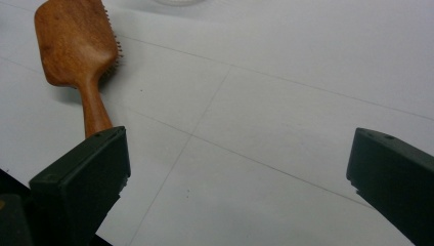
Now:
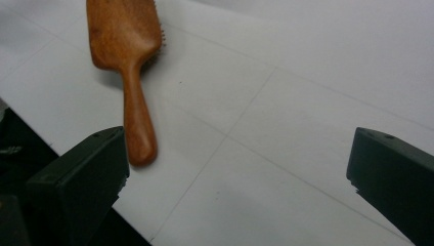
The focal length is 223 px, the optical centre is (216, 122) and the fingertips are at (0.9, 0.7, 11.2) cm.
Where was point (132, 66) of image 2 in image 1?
[89, 78]
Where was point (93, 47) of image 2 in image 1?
[46, 65]
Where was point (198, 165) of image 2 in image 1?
[166, 167]
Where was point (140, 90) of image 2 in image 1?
[100, 101]
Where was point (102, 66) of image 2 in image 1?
[58, 82]
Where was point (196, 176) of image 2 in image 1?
[165, 178]
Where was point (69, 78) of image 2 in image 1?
[23, 100]
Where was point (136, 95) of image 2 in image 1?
[96, 107]
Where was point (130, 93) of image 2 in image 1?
[89, 106]
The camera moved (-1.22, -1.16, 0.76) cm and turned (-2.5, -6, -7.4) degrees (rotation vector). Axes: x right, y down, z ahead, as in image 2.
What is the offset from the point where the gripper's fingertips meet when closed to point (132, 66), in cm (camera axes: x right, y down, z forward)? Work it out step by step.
In image 1: (89, 78)
Lens distortion: small, but the shift is too small to rely on once the turn is undone
Depth by eye: about 22.8 cm
Right of the camera = (x - centre x) * depth / focal length = (132 - 216) * 22.8 / 223 = -8.6 cm
Down from the camera = (y - centre y) * depth / focal length = (66 - 122) * 22.8 / 223 = -5.7 cm
From the fingertips = (right, down, depth) - fingertips = (-8.6, -5.7, 22.8) - (0.9, 0.7, 11.2) = (-9.5, -6.4, 11.6) cm
Between the fingers? no
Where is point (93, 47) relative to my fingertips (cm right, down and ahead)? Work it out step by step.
In image 1: (46, 65)
Lens distortion: small
With the camera's turn undone = (46, 65) rotated by (2.5, 6, 7.4) degrees = (87, 40)
Shift in y = 40 - 47 = -7 px, too small to triangulate
Depth by eye: about 24.1 cm
Right of the camera = (x - centre x) * depth / focal length = (93 - 216) * 24.1 / 223 = -13.3 cm
Down from the camera = (y - centre y) * depth / focal length = (47 - 122) * 24.1 / 223 = -8.1 cm
From the fingertips = (right, down, depth) - fingertips = (-13.3, -8.1, 24.1) - (0.9, 0.7, 11.2) = (-14.2, -8.8, 12.9) cm
Between the fingers? no
